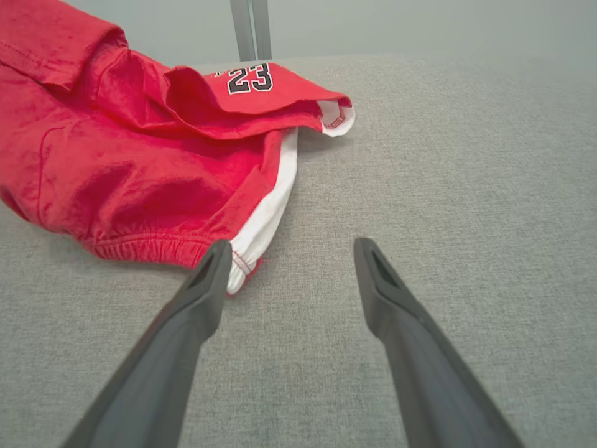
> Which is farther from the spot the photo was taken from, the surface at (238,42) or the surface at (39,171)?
The surface at (238,42)
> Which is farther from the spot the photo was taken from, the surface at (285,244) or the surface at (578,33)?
The surface at (578,33)
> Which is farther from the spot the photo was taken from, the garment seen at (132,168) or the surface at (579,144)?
The surface at (579,144)
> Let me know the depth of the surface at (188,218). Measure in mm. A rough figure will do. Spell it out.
One hundred ninety-five millimetres
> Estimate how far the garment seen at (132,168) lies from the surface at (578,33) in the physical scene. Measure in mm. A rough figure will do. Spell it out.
Nine hundred fifty-three millimetres
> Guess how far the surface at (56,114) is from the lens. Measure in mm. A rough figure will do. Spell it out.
Two hundred one millimetres
